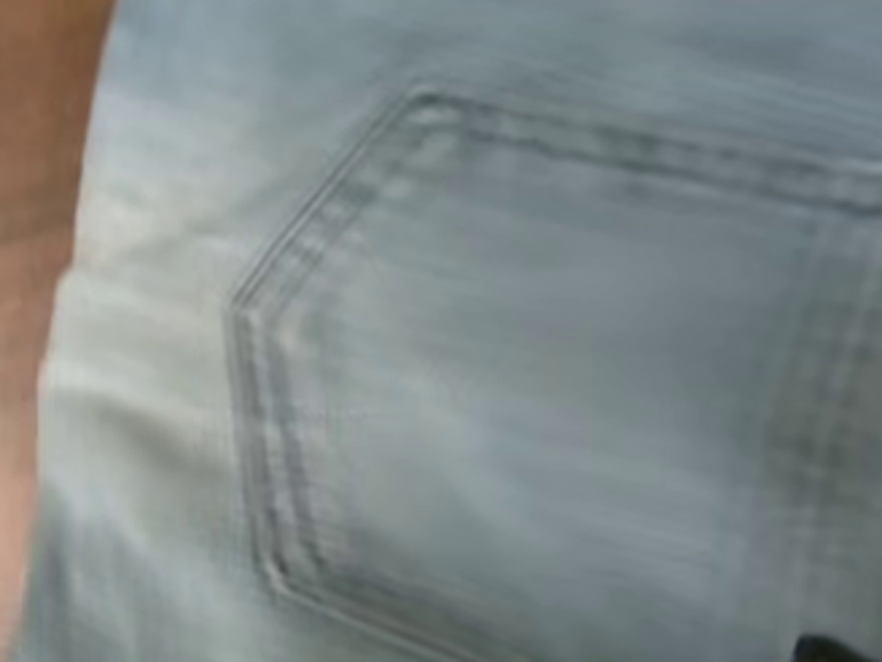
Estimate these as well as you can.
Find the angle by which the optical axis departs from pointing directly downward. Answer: around 10 deg
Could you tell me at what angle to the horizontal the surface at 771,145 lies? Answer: around 5 deg
